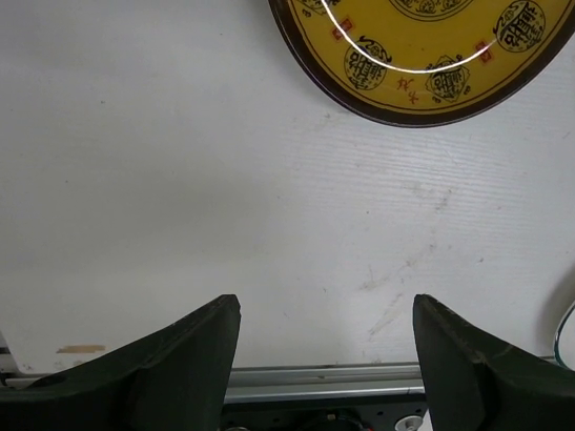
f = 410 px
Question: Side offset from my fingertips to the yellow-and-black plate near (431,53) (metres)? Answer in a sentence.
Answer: The off-center distance of the yellow-and-black plate near (431,53) from the gripper centerline is 0.051 m to the right.

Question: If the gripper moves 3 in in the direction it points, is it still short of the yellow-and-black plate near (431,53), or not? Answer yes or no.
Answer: Yes

